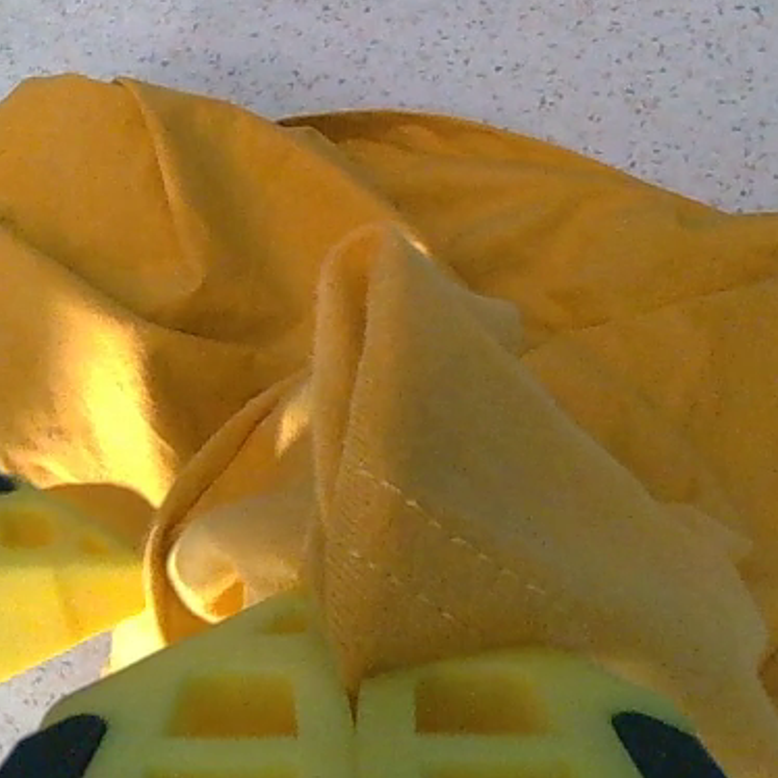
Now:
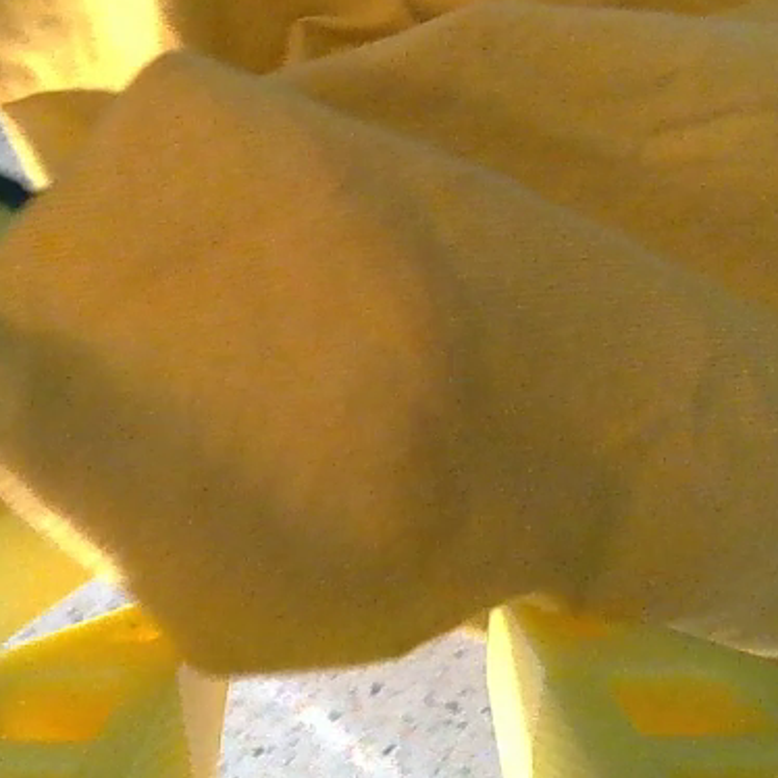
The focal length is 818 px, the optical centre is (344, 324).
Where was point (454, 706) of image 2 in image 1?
out of view
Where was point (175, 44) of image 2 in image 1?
[162, 448]
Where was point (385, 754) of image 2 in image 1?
out of view
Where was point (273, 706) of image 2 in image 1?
out of view
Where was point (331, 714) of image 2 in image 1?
out of view
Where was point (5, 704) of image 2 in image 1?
on the gripper
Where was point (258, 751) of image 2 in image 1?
out of view
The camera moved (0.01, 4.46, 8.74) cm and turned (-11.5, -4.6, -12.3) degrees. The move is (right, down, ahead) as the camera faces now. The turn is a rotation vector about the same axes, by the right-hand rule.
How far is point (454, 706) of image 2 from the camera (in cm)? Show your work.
In image 1: out of view, so can't triangulate
Depth by eye: about 21.6 cm
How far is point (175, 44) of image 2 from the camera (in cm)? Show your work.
In image 1: (162, 448)
Lens distortion: small
Corrected for the turn = (162, 448) rotated by (11.5, 4.6, 12.3) degrees = (226, 250)
Shift in y = 250 - 44 = 206 px
Pixels from centre = 250 - 324 = -74 px
Depth = (focal length * move down - pixels from centre * move ahead) / shift = (818 * 4.46 - (-74) * 8.74) / 206 = (3648.28 - (-646.76)) / 206 = 4295.04 / 206 = 20.8 cm
